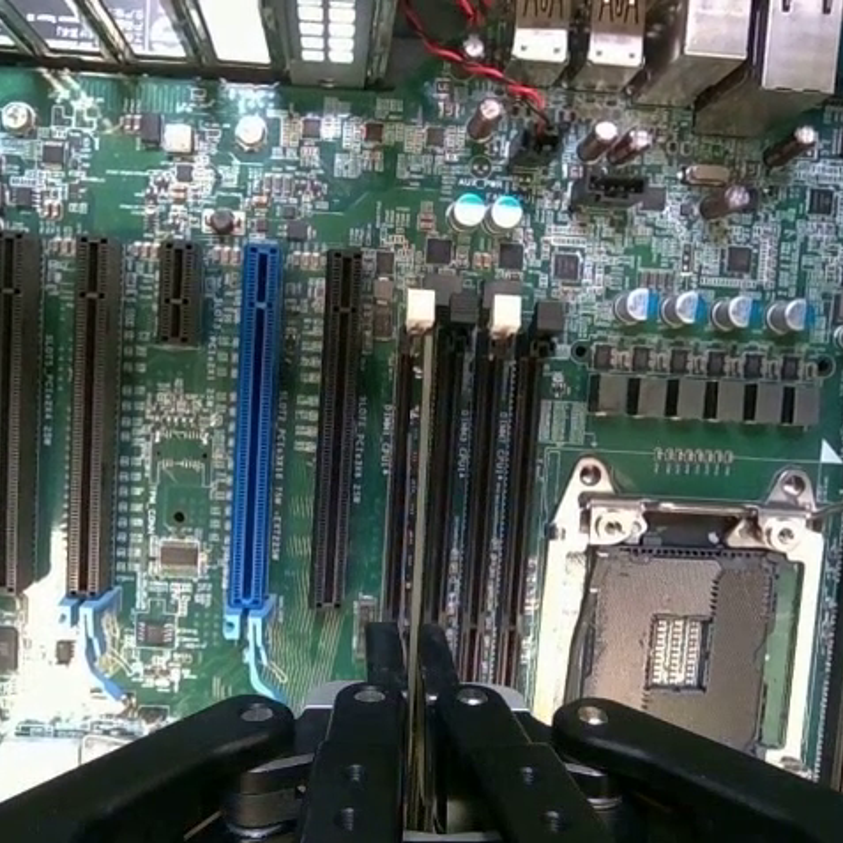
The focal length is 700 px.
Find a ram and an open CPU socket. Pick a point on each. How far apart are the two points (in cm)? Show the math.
Ram: pixel (412, 529), depth ≈ 18.4 cm
Open CPU socket: pixel (683, 626), depth ≈ 18.7 cm
Gap across the image ≈ 7.8 cm
Depth gap = 18.7 − 18.4 = 0.3 cm
Straight-line distance = √(gap across the image² + depth gap²) = √(7.8² + 0.3²) = 7.8 cm
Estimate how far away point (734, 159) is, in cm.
18.1
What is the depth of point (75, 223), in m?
0.177
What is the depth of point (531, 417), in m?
0.181
